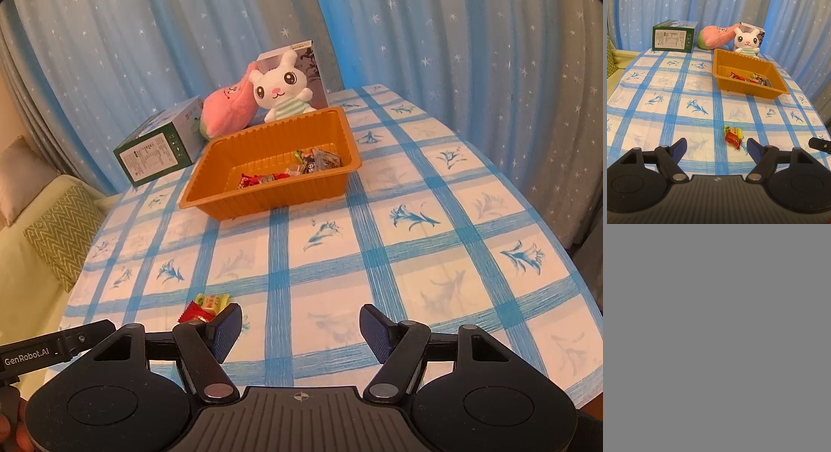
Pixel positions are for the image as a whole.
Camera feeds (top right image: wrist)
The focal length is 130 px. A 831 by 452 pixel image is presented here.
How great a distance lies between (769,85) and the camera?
445 mm

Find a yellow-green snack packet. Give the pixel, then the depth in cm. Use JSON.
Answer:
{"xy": [734, 131], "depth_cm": 30.6}

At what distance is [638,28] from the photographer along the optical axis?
80.9cm

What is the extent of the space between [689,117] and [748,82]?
19.9 centimetres

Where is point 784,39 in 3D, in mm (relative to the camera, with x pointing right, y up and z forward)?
(475, 522, 734)

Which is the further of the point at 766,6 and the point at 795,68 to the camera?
the point at 795,68

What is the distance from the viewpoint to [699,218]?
3.6 cm

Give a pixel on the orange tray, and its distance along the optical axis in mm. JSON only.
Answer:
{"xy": [781, 81], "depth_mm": 443}

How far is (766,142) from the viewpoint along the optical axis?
1.044ft

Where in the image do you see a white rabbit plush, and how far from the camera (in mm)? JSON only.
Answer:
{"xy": [747, 42], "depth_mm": 537}

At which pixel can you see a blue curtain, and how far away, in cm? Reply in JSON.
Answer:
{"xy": [807, 34], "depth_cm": 63.8}

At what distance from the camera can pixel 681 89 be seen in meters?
0.383

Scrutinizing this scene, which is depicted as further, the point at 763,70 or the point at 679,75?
the point at 763,70

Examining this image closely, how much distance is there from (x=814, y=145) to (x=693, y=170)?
0.231 m

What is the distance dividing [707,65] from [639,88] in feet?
0.940

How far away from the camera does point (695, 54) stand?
0.569 meters

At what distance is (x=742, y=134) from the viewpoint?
0.320m

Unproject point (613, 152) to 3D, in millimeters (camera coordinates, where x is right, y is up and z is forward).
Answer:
(-231, -91, 199)

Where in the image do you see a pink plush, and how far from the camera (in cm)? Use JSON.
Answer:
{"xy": [715, 38], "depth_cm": 56.8}

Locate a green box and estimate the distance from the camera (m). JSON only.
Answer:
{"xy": [674, 37], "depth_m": 0.499}

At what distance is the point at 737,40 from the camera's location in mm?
551

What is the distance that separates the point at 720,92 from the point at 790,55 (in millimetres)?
754

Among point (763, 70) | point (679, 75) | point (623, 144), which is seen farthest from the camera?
point (763, 70)
